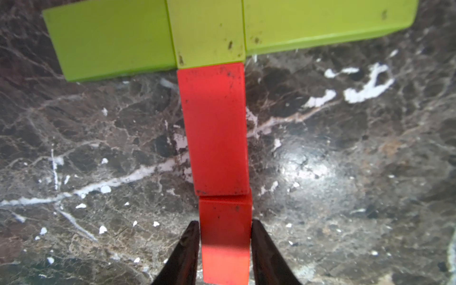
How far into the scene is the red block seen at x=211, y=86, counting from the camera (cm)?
about 7.1 cm
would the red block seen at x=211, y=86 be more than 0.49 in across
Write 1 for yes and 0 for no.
1
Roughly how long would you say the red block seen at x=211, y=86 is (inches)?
about 2.3 in
